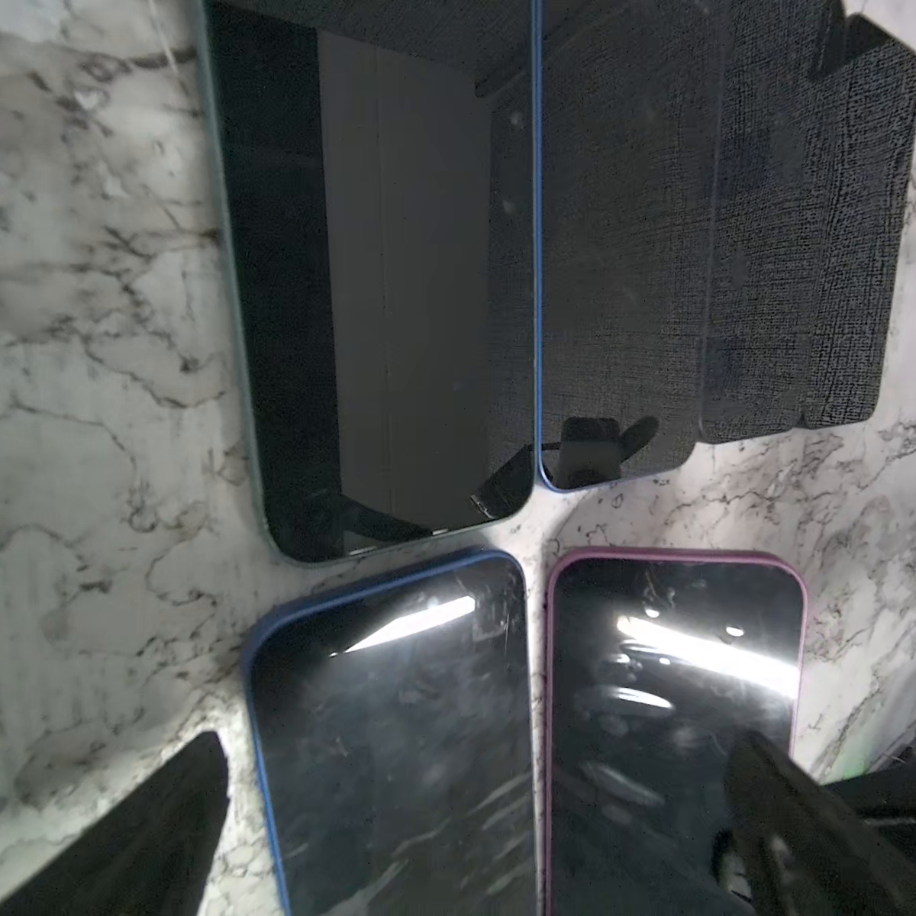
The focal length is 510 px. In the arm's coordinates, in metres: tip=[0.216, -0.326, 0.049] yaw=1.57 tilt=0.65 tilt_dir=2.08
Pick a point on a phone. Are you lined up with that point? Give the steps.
Phone: at (674, 627)
Going straight down, the gripper lands at: (390, 677)
Offset right in the picture ≈ 0.087 m
Offset up in the picture ≈ -0.004 m
Picture right, in the arm's axes = (cos(yaw), sin(yaw)) = (cos(1.57), sin(1.57)) = (0.001, 1.000)
Picture up, in the arm's axes = (-sin(yaw), cos(yaw)) = (-1.000, 0.001)
Move = offset right * picture right + offset up * picture up = 0.087 * (0.001, 1.000) + (-0.004) * (-1.000, 0.001) = (0.004, 0.087) m
New position = tip + move = (0.216, -0.326) + (0.004, 0.087) = (0.220, -0.239) m
Length of the move = sqrt(0.004^2 + 0.087^2) = 0.087 m
Lined up (within 0.02 m)? 0.087 >= 0.02, so no
